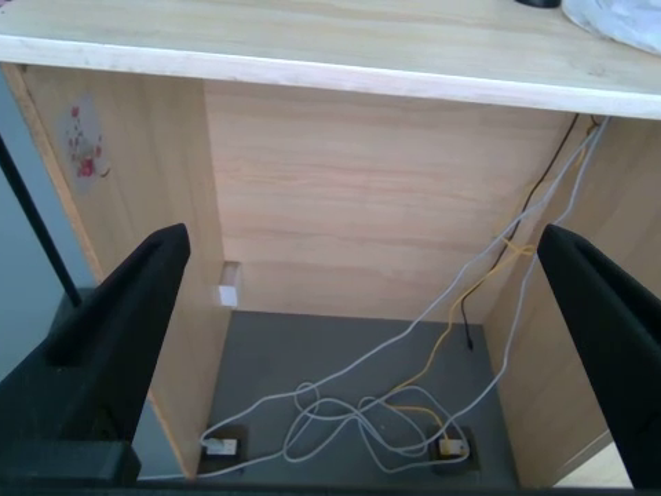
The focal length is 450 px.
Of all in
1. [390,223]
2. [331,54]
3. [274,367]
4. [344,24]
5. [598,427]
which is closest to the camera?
[331,54]

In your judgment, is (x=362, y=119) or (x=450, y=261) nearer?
(x=362, y=119)

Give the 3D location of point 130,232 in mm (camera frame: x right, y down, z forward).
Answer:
(-250, -18, 586)

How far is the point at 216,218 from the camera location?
1041mm

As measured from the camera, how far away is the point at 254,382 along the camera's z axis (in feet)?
3.84

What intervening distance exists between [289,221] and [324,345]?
37.7cm

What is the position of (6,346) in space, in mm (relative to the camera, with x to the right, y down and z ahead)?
(-823, 251, 1191)

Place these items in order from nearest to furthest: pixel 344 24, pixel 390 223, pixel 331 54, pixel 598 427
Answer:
pixel 331 54
pixel 344 24
pixel 598 427
pixel 390 223

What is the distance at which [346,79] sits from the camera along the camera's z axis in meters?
0.34

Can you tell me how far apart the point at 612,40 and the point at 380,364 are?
96.1 centimetres

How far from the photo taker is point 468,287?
1221mm

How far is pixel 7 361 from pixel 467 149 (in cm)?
120.3

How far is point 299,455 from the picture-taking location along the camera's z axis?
3.509 ft

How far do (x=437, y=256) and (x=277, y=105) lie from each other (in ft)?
1.78

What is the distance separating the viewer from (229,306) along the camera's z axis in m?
1.16

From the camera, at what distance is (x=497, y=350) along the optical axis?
122.4 cm

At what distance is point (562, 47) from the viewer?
39.2cm

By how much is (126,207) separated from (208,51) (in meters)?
0.30

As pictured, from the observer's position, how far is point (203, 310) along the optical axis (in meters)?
0.98

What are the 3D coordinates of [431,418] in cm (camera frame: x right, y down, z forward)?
(25.0, 42.4, 114.9)

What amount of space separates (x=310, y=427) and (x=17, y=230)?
2.748ft

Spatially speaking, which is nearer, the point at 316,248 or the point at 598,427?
the point at 598,427

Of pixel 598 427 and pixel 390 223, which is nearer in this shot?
pixel 598 427
